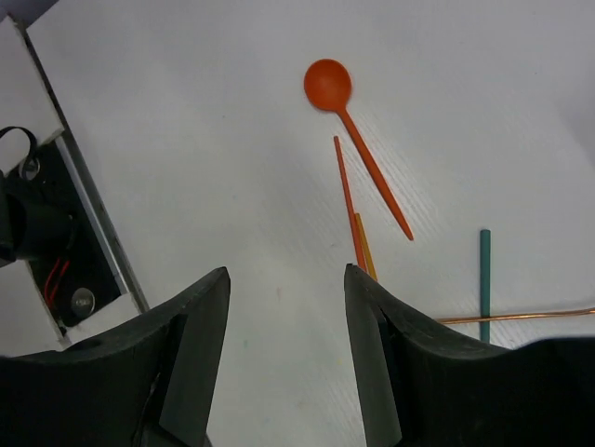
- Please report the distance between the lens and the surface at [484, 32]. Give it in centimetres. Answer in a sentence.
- The surface at [484, 32] is at a depth of 30.3 cm.
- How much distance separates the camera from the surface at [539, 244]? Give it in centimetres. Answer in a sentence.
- The distance between the camera and the surface at [539, 244] comes out to 27.6 cm.
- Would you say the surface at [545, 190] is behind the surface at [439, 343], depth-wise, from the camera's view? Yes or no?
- Yes.
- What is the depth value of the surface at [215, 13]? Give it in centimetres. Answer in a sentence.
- The surface at [215, 13] appears at a camera distance of 37.8 cm.
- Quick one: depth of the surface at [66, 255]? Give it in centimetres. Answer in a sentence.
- The surface at [66, 255] lies at roughly 38.6 cm from the camera.
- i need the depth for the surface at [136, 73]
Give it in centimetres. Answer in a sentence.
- The distance between the lens and the surface at [136, 73] is 39.7 cm.
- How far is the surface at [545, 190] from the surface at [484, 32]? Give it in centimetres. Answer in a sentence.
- As the crow flies, the surface at [545, 190] to the surface at [484, 32] is 14.1 cm.
